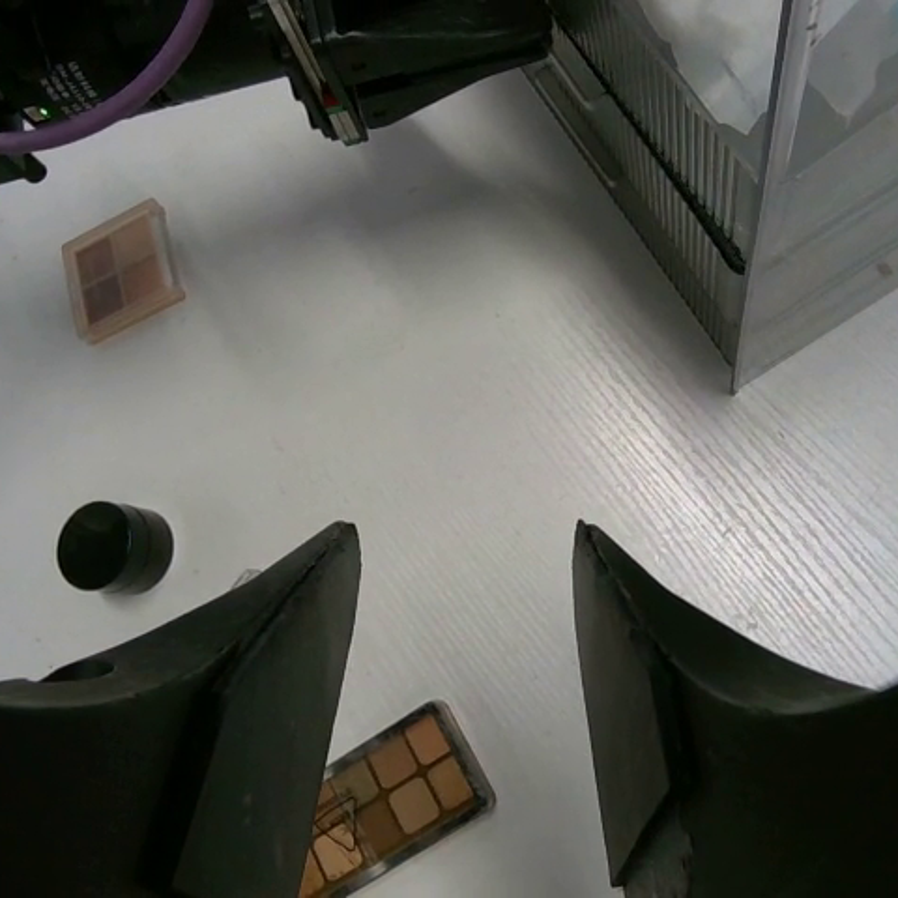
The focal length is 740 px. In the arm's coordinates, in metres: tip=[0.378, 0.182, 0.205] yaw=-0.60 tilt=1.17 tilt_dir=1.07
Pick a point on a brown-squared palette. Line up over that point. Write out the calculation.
Brown-squared palette: at (410, 786)
Going straight down, the gripper lands at: (583, 606)
Offset right in the image ≈ -0.079 m
Offset up in the image ≈ -0.078 m
Image right, in the arm's axes = (cos(yaw), sin(yaw)) = (cos(-0.60), sin(-0.60)) = (0.825, -0.565)
Image up, in the arm's axes = (-sin(yaw), cos(yaw)) = (0.565, 0.825)
Move = offset right × image right + offset up × image up = -0.079 × (0.825, -0.565) + (-0.078) × (0.565, 0.825) = (-0.109, -0.020) m
Target = tip + move = (0.378, 0.182) + (-0.109, -0.020) = (0.269, 0.162) m
Distance to move = √((-0.109)² + (-0.020)²) = 0.111 m
Already lined up (within 0.02 m)? 0.111 ≥ 0.02, so no
